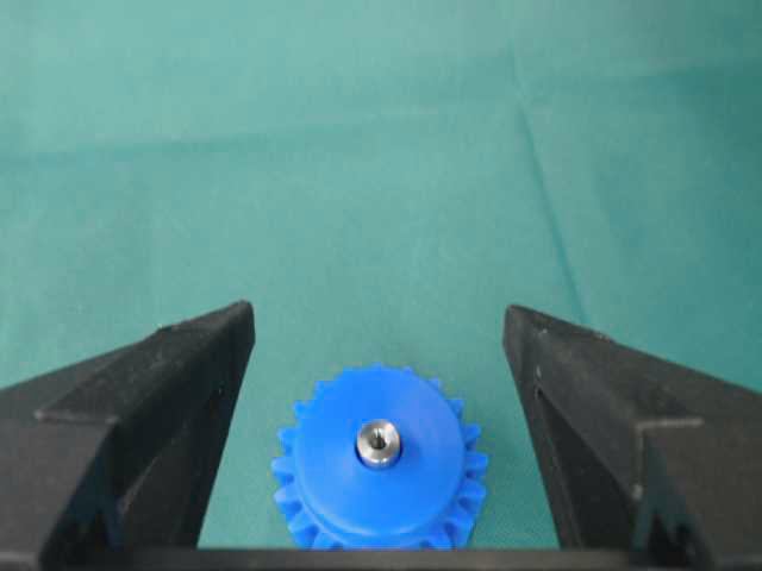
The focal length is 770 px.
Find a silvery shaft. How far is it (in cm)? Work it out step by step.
Position in the image: (380, 445)
Endpoints: (378, 420), (378, 468)
Size in pixels = 468 - 420 = 48 px
Actual size ≈ 1.3 cm
Depth = focal length × actual size / size in pixels = 770 × 1.3 / 48 = 20.9 cm
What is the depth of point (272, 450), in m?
0.266
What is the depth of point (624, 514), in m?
0.119
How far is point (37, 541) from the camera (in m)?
0.078
